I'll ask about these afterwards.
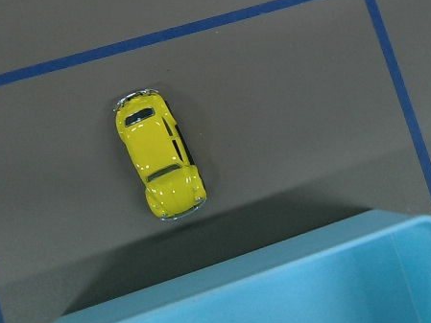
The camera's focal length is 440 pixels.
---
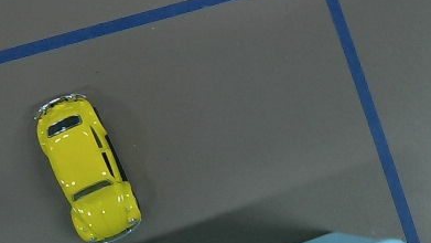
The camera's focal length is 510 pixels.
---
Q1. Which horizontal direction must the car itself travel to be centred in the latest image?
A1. right

